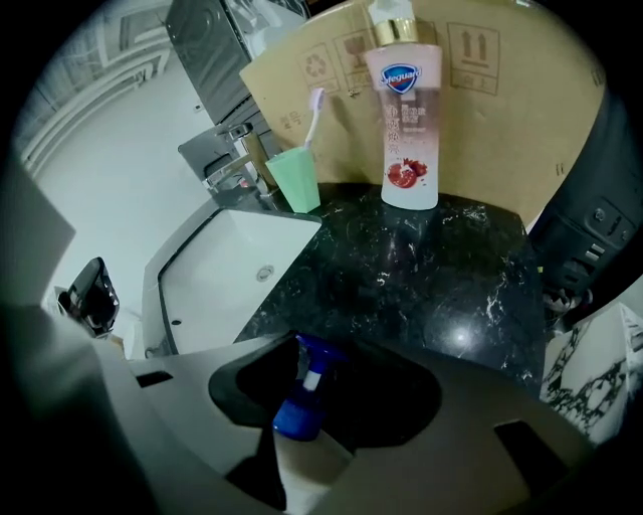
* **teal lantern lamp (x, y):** Teal lantern lamp not found
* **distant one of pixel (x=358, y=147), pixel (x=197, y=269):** Pixel (x=197, y=269)
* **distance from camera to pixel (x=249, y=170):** 300 mm
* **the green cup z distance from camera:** 204 mm
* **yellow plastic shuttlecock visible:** NO
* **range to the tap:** 273 mm
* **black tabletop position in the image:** (x=432, y=271)
